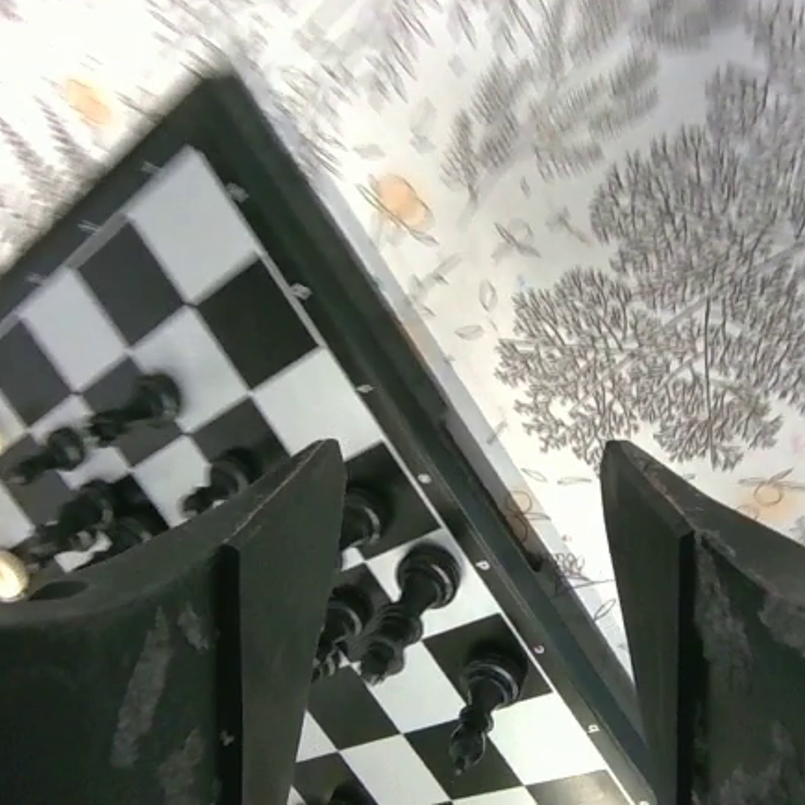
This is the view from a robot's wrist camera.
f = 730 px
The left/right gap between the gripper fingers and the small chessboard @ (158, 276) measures 9.2 cm left.
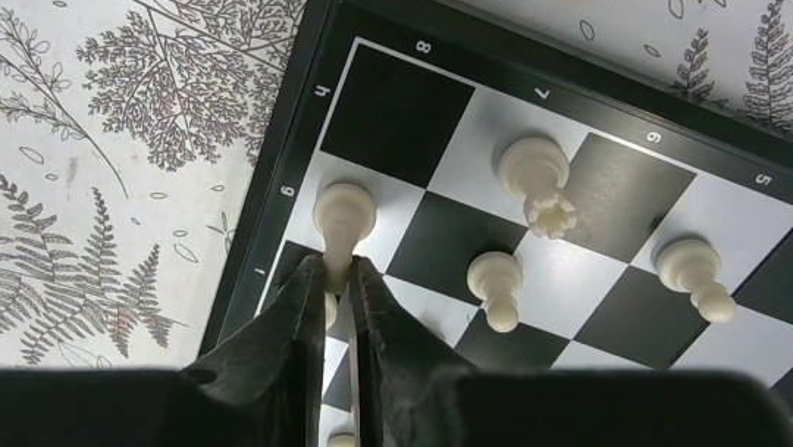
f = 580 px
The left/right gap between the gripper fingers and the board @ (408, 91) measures 1.9 cm right.
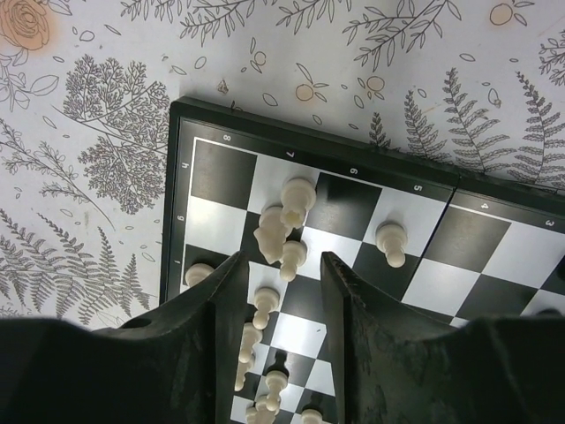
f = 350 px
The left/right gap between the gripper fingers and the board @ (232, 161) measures 2.5 cm left.
